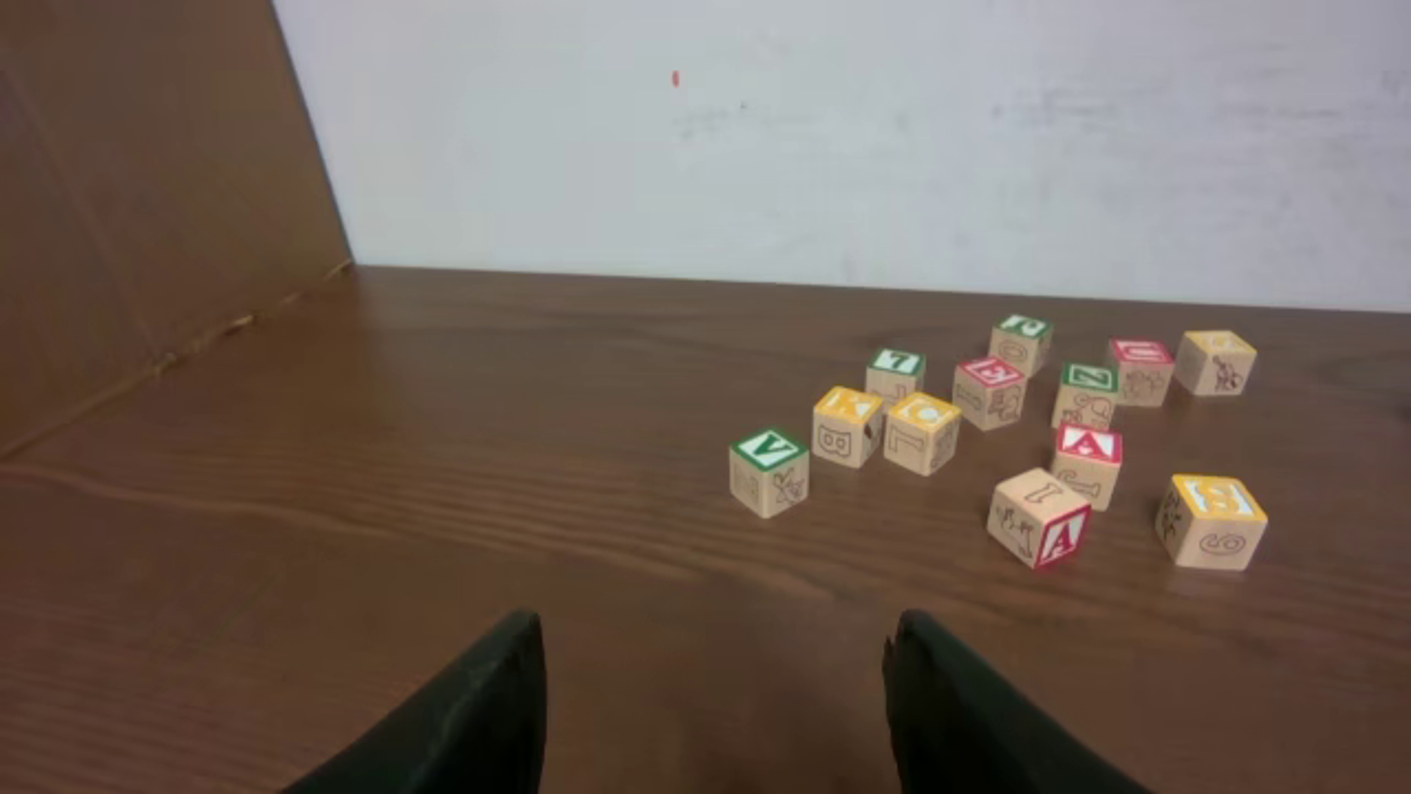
[request] For a 0.7 inches opening, is the yellow-faced cube at (922,417) narrow enough?
[reply] no
[request] Camera distance of the green-faced cube at (766,455), in inches?
[reply] 14
[request] Tell me if the green-faced cube at (766,455) would slide into a 3 inches opening without touching the sides.
[reply] yes
